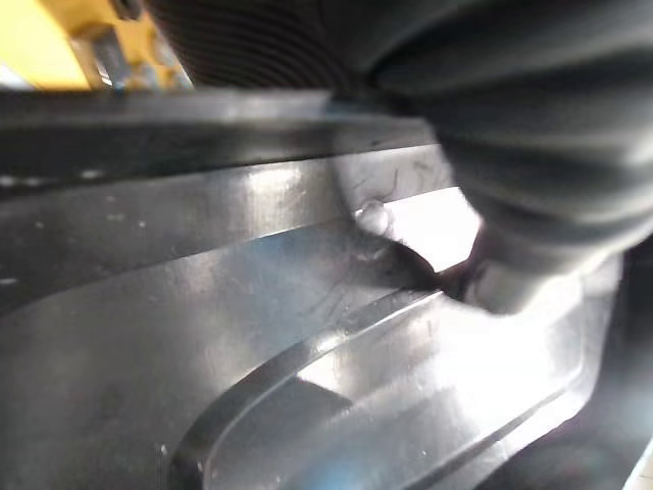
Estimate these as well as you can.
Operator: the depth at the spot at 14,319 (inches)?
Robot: About 3 inches from the camera.
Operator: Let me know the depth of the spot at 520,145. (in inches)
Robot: Looks like 2 inches.
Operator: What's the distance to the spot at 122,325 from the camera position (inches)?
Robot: I'd say 3 inches.
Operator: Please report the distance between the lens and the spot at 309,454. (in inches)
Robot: About 4 inches.
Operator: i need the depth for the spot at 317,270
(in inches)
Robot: Depth: 4 inches.
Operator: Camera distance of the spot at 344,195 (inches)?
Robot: 3 inches, roughly.
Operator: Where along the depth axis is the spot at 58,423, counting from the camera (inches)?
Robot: Depth: 3 inches.
